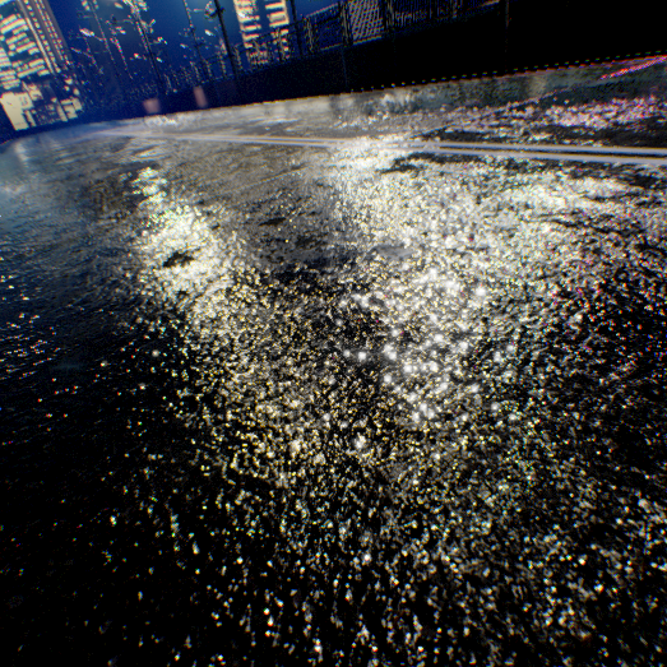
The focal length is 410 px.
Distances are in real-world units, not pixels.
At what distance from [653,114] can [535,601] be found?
4610 millimetres

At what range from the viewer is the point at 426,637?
2.12ft

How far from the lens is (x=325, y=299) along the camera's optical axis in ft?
5.71

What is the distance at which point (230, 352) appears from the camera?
1.51 meters

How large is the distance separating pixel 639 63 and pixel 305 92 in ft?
44.7

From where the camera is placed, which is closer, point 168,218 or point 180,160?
point 168,218

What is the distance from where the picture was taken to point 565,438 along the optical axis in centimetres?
92

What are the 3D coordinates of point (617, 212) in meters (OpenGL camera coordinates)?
(1.38, 0.58, -1.97)

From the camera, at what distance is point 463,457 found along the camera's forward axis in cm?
93

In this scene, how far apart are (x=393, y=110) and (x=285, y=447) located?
26.8ft

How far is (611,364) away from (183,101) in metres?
37.7

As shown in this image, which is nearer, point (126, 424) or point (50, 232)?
point (126, 424)

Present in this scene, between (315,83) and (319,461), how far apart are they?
755 inches

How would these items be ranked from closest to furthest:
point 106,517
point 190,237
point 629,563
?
point 629,563
point 106,517
point 190,237

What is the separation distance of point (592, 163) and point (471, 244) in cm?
148

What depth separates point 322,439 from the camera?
3.49 feet

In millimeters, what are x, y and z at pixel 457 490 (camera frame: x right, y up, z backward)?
(268, -341, -863)

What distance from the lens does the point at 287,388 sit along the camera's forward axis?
1.27 m

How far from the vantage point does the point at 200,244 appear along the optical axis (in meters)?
2.73

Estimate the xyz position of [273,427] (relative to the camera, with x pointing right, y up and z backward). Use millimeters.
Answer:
(-167, -265, -1132)

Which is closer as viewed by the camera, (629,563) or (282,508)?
(629,563)

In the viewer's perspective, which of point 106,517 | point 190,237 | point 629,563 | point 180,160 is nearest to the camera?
point 629,563

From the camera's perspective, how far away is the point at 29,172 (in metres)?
9.95
